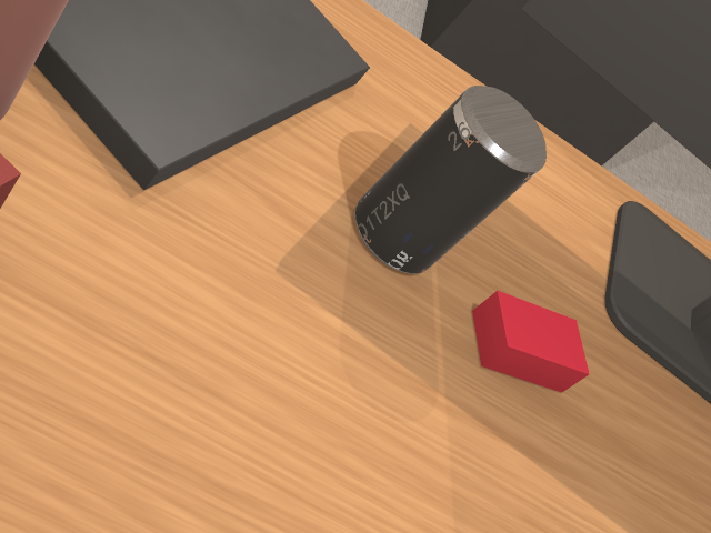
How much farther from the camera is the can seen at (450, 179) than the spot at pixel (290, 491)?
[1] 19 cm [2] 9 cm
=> 2
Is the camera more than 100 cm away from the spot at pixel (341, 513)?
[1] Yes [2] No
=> 2
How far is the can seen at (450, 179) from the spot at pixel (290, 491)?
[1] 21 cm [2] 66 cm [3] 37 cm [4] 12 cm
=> 1
